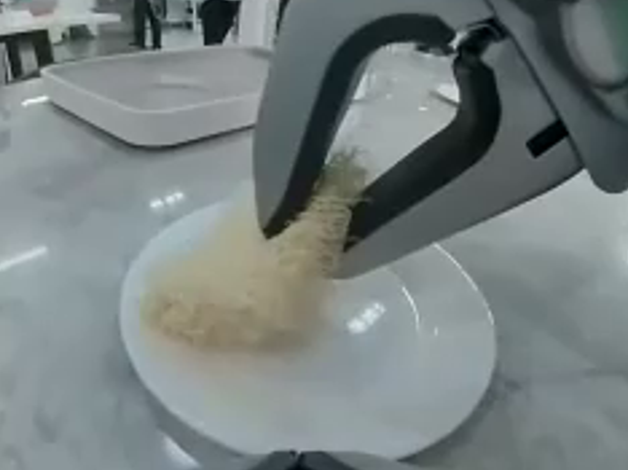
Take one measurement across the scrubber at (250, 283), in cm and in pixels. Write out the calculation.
True span ≈ 7.7 cm
Endpoints: (154, 332), (346, 236)
Apparent span = sqrt((346 - 154)^2 + (332 - 236)^2) = 215 px
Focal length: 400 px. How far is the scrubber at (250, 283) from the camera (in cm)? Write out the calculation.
Depth = focal length * true span / apparent span = 400 * 7.7 / 215 = 14.3 cm
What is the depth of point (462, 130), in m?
0.119
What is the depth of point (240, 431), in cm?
12.1
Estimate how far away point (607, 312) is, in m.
0.196
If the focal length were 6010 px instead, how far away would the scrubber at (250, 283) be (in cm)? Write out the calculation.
Depth = focal length * true span / apparent span = 6010 * 7.7 / 215 = 215.2 cm
